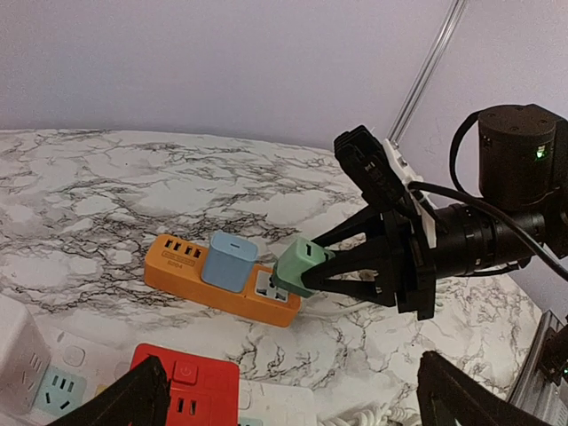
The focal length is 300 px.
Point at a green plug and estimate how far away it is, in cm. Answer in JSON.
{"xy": [303, 255], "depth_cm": 23.8}
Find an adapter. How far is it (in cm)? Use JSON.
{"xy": [174, 265], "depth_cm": 26.8}
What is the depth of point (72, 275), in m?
0.239
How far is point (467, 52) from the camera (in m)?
0.717
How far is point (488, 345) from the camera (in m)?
0.379
